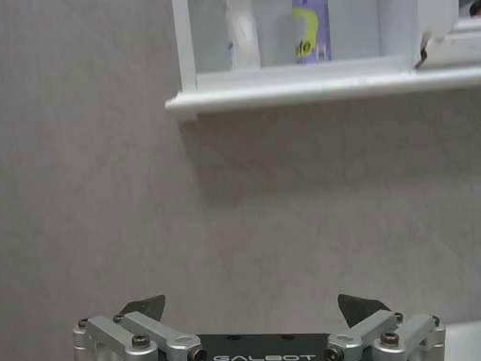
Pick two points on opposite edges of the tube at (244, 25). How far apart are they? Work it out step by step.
Actual span ~ 3.3 cm
Opposite edges: (228, 28), (255, 24)
Span in pixels = sqrt((255 - 228)**2 + (28 - 24)**2) = 27 px
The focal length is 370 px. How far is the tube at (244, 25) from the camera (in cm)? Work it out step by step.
Distance from the camera = focal length * actual span / span in pixels = 370 * 3.3 / 27 = 45.2 cm
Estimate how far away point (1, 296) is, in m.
0.55
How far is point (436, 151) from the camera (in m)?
0.55
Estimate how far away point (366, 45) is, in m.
0.52
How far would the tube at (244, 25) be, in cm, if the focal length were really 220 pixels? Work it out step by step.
Distance from the camera = focal length * actual span / span in pixels = 220 * 3.3 / 27 = 26.9 cm
